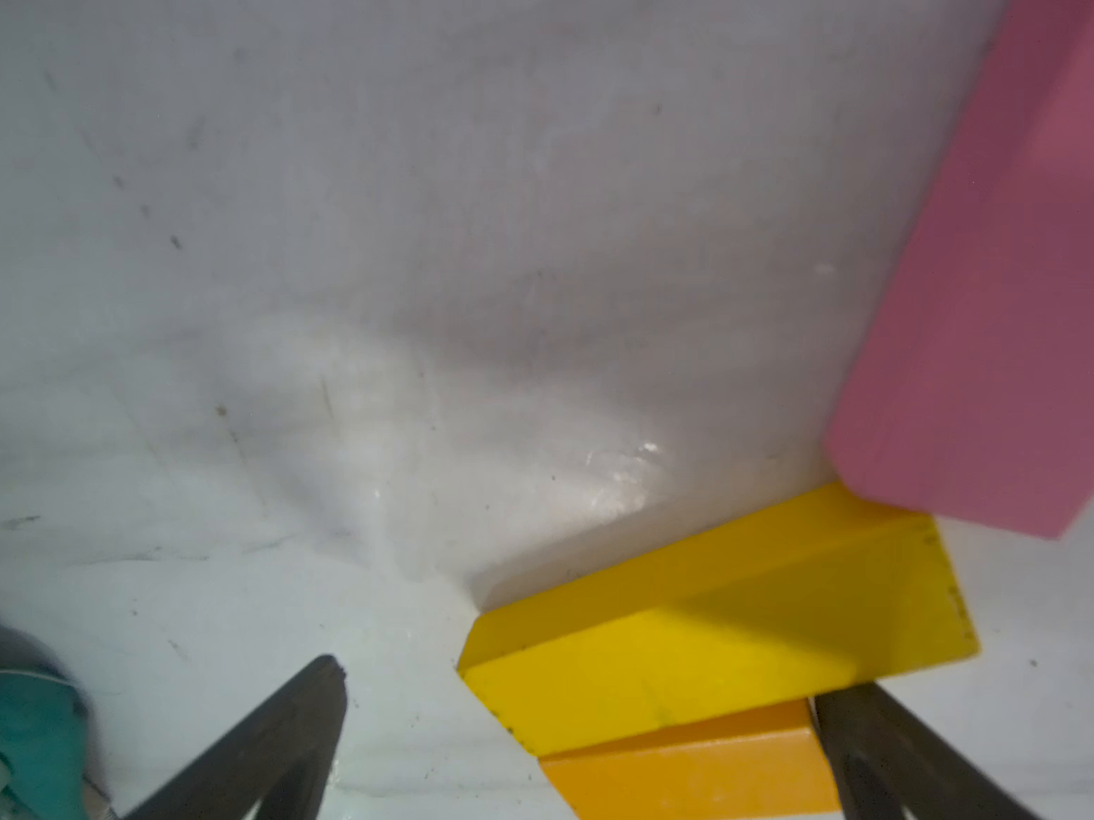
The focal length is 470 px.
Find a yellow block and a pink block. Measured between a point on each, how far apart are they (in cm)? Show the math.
Yellow block: at (804, 601), depth ≈ 7.5 cm
Pink block: at (1085, 253), depth ≈ 5.0 cm
Offset in the image plane ≈ 4.7 cm
Depth offset = 7.5 - 5.0 = 2.5 cm
Total distance = √(offset in the image plane² + depth offset²) = √(4.7² + 2.5²) = 5.3 cm
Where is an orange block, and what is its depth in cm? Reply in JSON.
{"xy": [744, 765], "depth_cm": 9.5}
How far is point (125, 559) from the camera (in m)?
0.120
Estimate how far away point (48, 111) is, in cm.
7.2
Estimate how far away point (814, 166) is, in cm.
6.1
